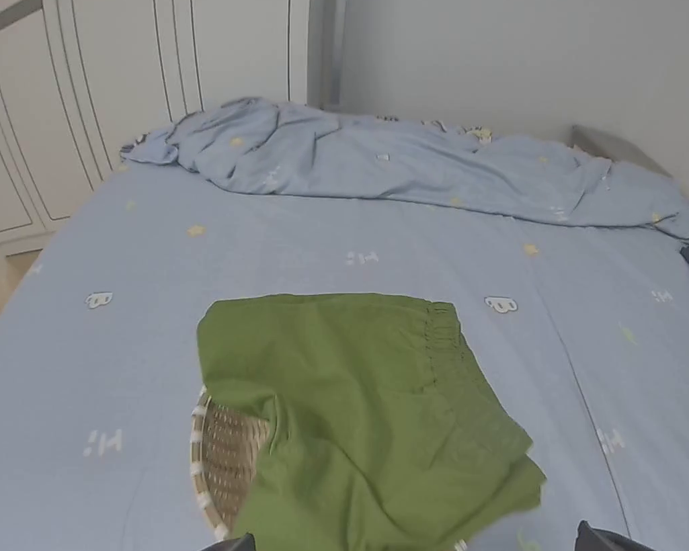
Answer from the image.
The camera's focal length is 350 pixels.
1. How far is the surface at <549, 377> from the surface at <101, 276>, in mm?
approximately 711 millimeters
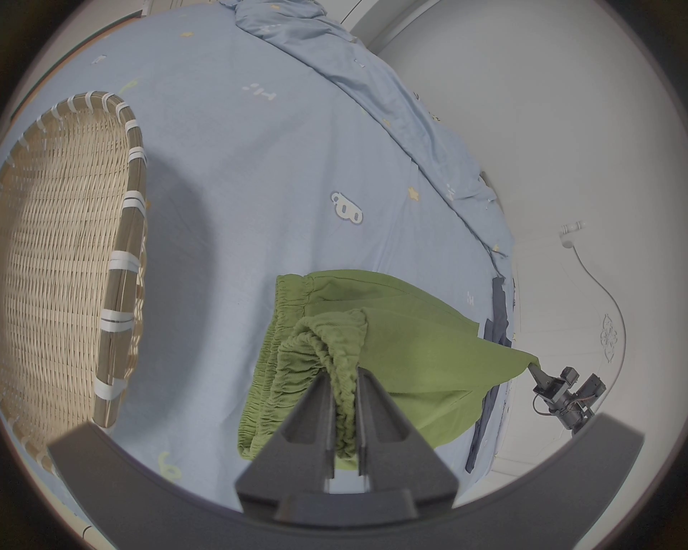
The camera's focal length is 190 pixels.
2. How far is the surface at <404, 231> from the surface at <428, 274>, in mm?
approximately 90 millimeters
